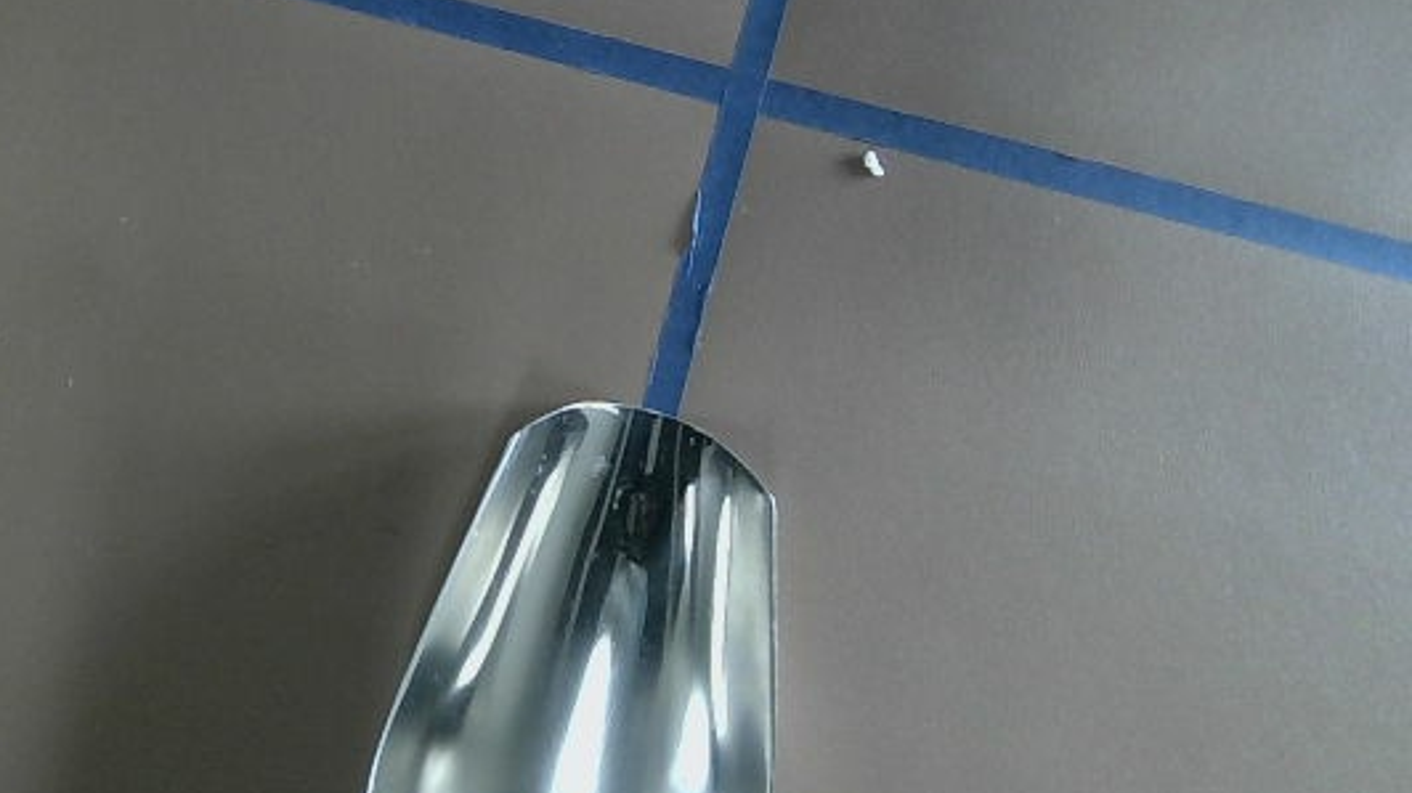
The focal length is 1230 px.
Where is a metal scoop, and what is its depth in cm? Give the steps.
Location: (571, 765)
Edges: (395, 700), (769, 706)
Size in pixels = sqrt((769 - 395)^2 + (706 - 700)^2) = 374 px
Physical size: about 9.7 cm
Distance = focal length * physical size / size in pixels = 1230 * 9.7 / 374 = 31.9 cm
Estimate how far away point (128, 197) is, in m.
0.331
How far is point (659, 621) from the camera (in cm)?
31.6
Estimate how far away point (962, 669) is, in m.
0.338
